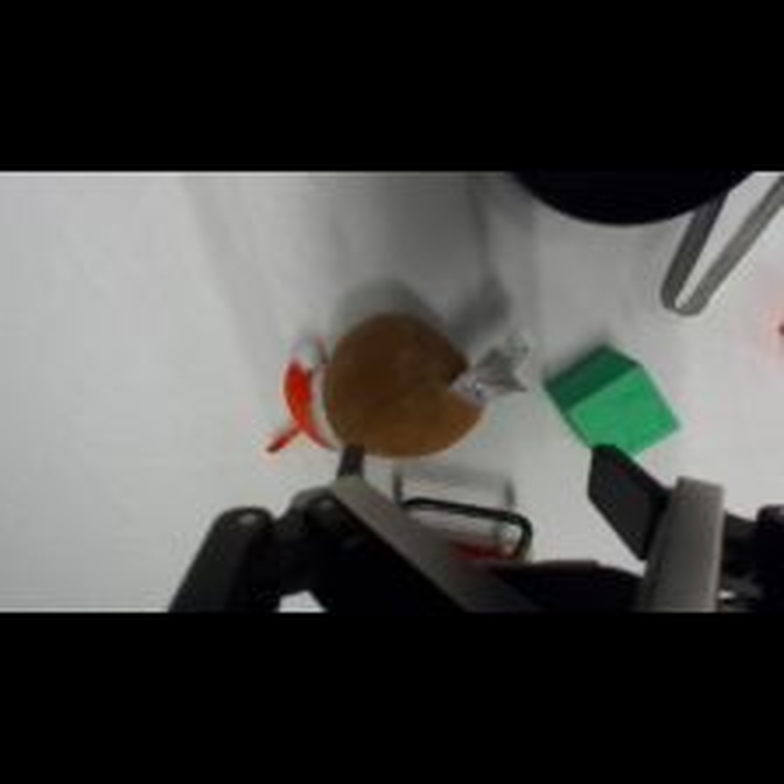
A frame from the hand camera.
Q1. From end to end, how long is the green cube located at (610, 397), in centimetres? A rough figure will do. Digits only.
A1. 8

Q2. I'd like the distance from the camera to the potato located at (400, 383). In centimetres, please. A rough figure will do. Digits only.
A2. 25

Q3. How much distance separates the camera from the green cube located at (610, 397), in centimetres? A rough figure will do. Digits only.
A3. 28

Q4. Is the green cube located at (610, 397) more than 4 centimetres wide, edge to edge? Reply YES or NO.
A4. YES

